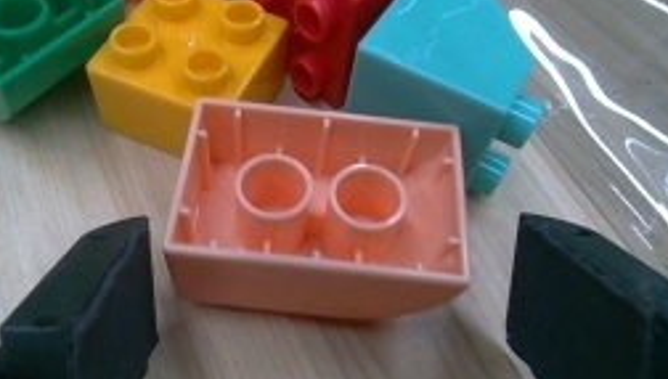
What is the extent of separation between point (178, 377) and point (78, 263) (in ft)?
0.122

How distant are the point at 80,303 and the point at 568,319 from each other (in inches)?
2.42

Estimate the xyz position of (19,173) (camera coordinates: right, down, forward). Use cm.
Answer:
(-6.7, -0.3, 11.7)

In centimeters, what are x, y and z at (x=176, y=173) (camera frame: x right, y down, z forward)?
(-3.4, -0.3, 12.2)

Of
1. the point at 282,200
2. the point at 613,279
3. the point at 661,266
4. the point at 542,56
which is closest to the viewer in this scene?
the point at 613,279

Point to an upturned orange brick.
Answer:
[319,213]

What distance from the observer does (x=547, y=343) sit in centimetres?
8.3

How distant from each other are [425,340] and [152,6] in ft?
0.290

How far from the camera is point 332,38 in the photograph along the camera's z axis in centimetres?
12.2

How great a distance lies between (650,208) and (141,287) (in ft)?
0.363

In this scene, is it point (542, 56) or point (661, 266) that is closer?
point (661, 266)

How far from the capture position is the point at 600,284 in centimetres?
7.2

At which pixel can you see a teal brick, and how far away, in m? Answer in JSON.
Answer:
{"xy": [444, 59], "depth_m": 0.106}

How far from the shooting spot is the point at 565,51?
158 mm

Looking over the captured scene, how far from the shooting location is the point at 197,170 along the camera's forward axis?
87 millimetres

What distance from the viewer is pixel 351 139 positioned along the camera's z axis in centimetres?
10.5

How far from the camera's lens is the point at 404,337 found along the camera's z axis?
108 millimetres

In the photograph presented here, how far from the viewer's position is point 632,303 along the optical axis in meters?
0.067

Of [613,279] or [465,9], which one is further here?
[465,9]

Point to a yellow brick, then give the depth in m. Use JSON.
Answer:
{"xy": [178, 59], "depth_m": 0.115}
